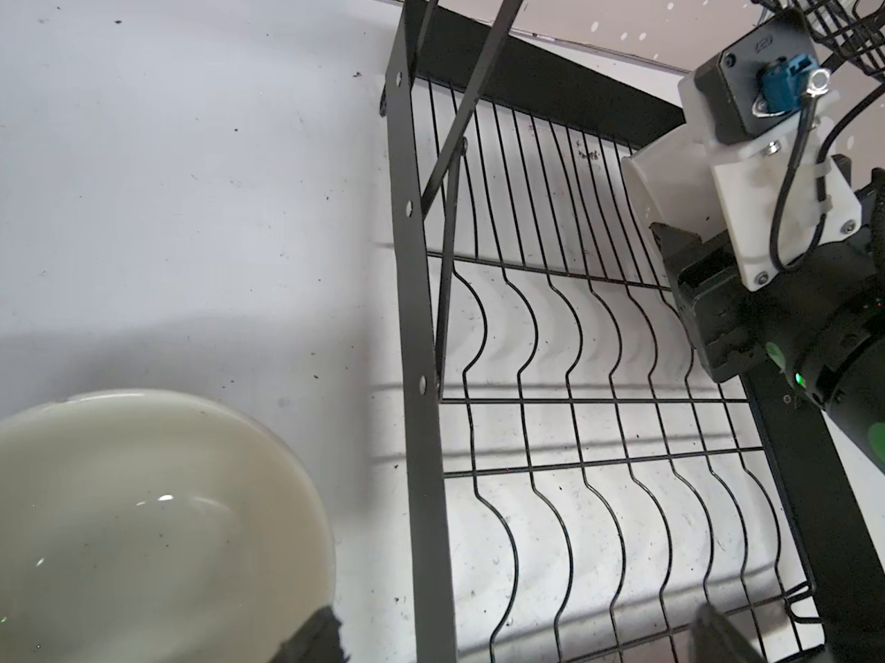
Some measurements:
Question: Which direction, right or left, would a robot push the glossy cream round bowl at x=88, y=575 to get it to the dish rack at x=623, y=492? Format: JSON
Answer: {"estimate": "right"}

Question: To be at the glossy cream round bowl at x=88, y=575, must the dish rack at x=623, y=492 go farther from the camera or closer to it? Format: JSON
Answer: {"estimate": "closer"}

